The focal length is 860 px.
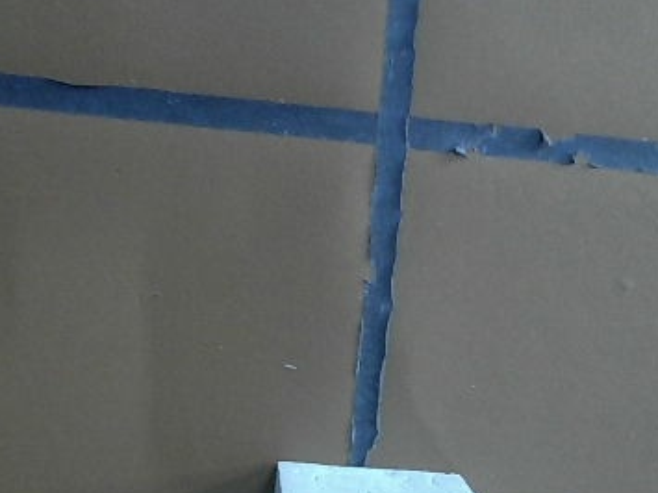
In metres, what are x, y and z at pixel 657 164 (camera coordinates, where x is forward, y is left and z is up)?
(0.276, -0.105, 0.026)

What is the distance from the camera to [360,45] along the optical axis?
26.9 centimetres

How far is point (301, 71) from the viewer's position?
0.881 ft

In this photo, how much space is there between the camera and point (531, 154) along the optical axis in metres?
0.274

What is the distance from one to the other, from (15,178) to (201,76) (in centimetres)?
6.4

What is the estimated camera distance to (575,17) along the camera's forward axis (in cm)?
27.3

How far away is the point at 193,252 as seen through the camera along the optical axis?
26.9 centimetres

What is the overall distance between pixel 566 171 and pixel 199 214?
0.382 ft

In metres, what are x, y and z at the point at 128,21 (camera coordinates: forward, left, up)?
(0.265, 0.060, 0.068)

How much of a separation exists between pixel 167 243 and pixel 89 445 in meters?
0.068

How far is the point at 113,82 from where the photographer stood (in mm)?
265

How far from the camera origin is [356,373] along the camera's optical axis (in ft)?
0.896

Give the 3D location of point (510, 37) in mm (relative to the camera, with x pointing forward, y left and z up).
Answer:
(272, -57, 65)

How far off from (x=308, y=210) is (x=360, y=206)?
0.054 feet

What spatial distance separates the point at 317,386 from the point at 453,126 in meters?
0.092

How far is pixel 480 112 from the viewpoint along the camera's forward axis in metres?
0.272

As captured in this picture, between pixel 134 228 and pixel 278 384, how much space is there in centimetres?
6.6

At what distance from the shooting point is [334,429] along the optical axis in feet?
0.897
